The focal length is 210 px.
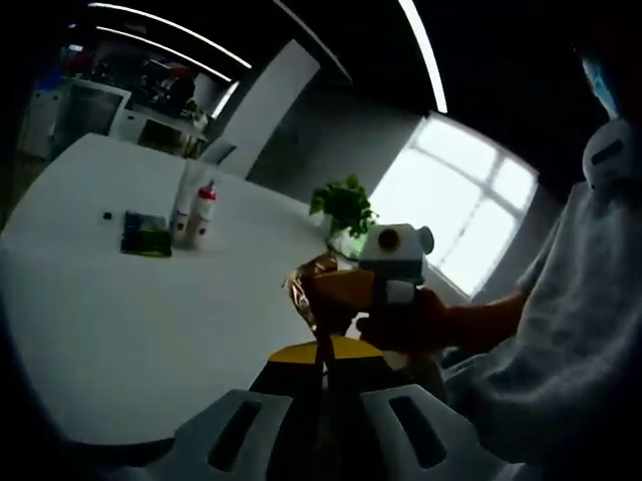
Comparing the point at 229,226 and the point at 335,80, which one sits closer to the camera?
the point at 229,226

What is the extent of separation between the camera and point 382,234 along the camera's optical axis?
0.236m

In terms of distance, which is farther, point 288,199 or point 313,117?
point 313,117

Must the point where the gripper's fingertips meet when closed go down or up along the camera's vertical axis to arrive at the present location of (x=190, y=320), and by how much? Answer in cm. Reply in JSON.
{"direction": "down", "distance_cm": 7.7}

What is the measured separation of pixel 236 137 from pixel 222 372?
115.97 inches

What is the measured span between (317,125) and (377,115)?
39.71 inches

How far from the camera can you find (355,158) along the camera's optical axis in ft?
9.178

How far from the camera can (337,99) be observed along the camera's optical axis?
3.006 meters

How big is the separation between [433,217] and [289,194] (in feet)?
7.023

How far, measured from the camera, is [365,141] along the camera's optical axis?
8.990ft

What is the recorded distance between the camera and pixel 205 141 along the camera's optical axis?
205.9 centimetres

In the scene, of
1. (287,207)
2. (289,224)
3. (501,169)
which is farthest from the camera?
(501,169)

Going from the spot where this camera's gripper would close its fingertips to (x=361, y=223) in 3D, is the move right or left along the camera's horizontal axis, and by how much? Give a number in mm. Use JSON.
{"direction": "right", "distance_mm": 207}

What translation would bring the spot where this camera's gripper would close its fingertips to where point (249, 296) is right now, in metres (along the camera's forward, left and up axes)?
(0.295, 0.157, -0.067)

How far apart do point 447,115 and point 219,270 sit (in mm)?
3131

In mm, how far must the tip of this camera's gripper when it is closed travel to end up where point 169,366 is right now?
238

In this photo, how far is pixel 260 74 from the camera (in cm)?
208.5

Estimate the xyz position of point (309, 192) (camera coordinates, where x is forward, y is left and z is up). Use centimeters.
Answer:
(309.9, 22.8, 70.5)

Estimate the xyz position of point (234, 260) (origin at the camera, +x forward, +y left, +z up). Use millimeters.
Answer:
(496, 226, -49)

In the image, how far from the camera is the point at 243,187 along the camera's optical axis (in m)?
1.111

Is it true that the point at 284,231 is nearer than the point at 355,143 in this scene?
Yes

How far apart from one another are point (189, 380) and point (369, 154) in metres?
2.955

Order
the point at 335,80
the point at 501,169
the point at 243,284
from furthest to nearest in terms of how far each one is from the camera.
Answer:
the point at 335,80 → the point at 501,169 → the point at 243,284

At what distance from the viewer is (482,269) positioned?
1879mm

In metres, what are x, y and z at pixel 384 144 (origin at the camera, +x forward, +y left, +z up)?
(2.603, -0.810, 1.297)

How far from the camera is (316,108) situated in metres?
3.178

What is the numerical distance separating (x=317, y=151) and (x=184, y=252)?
9.970 ft
